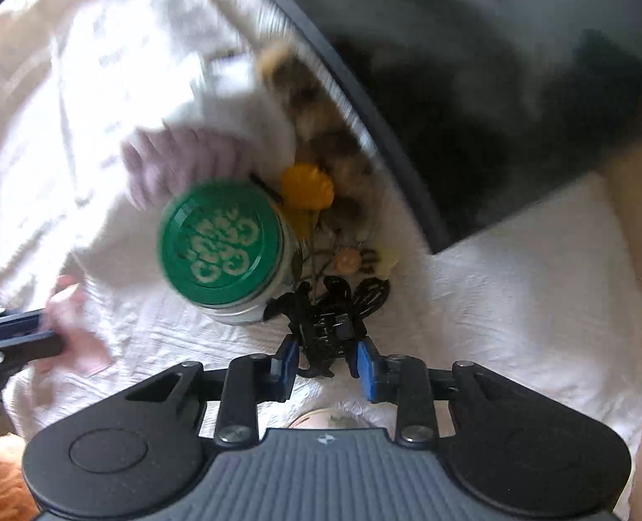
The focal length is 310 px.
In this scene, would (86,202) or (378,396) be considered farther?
(86,202)

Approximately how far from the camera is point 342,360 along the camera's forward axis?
0.172 meters

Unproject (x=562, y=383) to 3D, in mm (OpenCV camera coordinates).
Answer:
(168, 83, 156)

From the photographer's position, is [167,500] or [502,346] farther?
[502,346]

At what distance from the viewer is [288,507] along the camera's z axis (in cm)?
3.6

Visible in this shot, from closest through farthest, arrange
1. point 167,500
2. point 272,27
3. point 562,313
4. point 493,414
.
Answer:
point 167,500, point 493,414, point 562,313, point 272,27

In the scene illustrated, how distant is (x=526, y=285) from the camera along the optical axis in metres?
0.171

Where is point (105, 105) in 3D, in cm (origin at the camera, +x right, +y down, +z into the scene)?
(-16.5, -12.1, 17.4)

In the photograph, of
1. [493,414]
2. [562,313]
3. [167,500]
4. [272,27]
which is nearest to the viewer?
[167,500]

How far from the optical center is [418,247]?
0.189m

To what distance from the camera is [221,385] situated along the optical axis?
8.6 cm

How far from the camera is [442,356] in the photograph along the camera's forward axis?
7.39 inches

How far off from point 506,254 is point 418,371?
0.133 m

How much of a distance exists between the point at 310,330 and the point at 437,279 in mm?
99

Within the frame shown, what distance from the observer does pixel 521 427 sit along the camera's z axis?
0.162 ft

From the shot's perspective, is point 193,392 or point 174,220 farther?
point 174,220

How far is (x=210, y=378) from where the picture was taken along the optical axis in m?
0.087

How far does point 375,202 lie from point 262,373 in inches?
4.70

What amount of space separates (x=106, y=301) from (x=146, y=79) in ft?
0.514

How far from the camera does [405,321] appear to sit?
0.190 meters

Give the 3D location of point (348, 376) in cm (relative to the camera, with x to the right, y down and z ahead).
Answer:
(1.6, 6.7, 17.1)

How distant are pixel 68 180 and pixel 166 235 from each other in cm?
16.1

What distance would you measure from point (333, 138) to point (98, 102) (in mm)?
193
